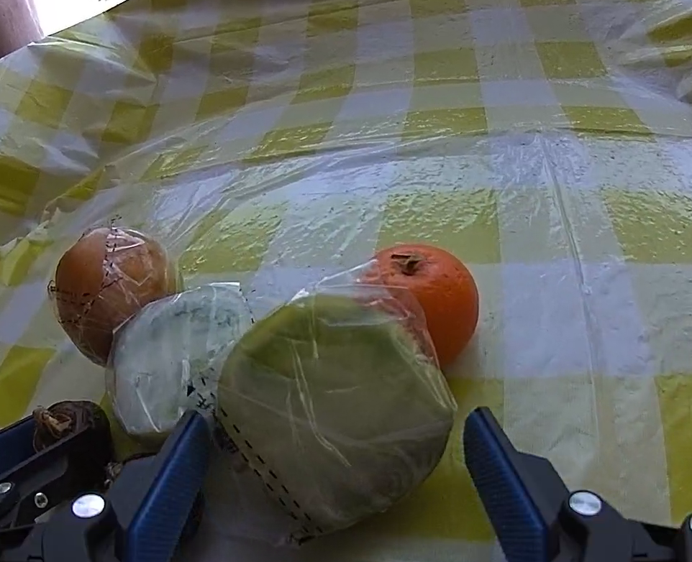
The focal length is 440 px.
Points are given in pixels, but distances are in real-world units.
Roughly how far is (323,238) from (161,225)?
0.126m

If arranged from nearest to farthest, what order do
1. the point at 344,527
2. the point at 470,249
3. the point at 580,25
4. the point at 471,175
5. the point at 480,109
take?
the point at 344,527 → the point at 470,249 → the point at 471,175 → the point at 480,109 → the point at 580,25

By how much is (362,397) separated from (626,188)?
0.604 feet

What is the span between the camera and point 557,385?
133mm

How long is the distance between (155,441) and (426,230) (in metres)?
0.147

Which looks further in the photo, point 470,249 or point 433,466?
point 470,249

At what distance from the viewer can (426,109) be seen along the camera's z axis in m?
0.304

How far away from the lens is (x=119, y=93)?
441mm

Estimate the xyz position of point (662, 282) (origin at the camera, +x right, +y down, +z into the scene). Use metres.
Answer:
(0.131, -0.002, 0.149)

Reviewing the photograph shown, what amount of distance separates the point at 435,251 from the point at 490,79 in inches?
10.00

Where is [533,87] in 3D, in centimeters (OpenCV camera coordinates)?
(14.5, -15.2, 30.0)

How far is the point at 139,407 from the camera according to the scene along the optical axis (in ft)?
0.418

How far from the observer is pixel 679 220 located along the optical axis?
0.560 feet

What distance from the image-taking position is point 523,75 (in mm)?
317

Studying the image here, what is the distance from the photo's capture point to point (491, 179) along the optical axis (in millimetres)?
224

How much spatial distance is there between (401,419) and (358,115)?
26.8cm

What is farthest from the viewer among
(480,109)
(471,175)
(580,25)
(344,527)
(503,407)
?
(580,25)

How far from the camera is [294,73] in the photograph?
414mm

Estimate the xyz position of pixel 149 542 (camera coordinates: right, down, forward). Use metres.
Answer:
(-0.039, 0.051, 0.070)

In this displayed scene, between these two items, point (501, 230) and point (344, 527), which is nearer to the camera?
point (344, 527)

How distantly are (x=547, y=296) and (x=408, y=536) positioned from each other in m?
0.103

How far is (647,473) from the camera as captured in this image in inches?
4.02
